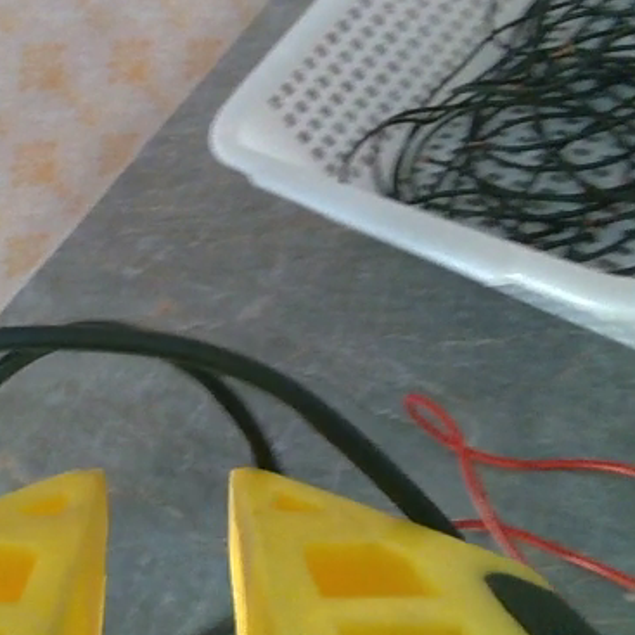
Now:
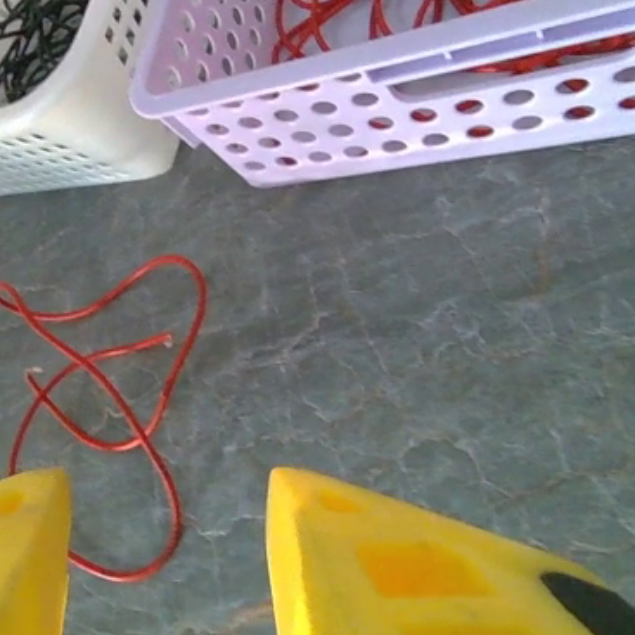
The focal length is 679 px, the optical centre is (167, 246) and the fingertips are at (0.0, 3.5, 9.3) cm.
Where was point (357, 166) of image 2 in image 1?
out of view
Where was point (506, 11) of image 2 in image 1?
out of view
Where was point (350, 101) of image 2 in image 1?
out of view
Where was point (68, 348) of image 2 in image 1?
[481, 504]
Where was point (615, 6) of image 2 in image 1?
out of view
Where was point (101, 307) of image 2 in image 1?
[522, 469]
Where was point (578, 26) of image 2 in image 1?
out of view
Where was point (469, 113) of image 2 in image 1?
out of view
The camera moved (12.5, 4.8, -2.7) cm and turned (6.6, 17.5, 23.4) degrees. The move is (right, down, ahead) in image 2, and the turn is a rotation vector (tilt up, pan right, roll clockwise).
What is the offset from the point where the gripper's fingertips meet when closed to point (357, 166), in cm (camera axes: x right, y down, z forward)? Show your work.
In image 1: out of view, so can't triangulate
Depth ≈ 26.9 cm
Right of the camera = (x − centre x) × depth ÷ focal length = (357 − 167) × 26.9 ÷ 679 = 7.5 cm
Down from the camera = (y − centre y) × depth ÷ focal length = (166 − 246) × 26.9 ÷ 679 = -3.2 cm
From the fingertips = (right, down, depth) − fingertips = (7.5, -3.2, 26.9) − (0.0, 3.5, 9.3) = (7.5, -6.7, 17.6) cm
Between the fingers? no
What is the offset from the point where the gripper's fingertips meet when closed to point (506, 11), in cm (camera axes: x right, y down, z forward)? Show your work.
In image 1: out of view, so can't triangulate
Depth ≈ 17.5 cm
Right of the camera = (x − centre x) × depth ÷ focal length = (506 − 167) × 17.5 ÷ 679 = 8.7 cm
Down from the camera = (y − centre y) × depth ÷ focal length = (11 − 246) × 17.5 ÷ 679 = -6.1 cm
From the fingertips = (right, down, depth) − fingertips = (8.7, -6.1, 17.5) − (0.0, 3.5, 9.3) = (8.7, -9.6, 8.2) cm
Between the fingers? no
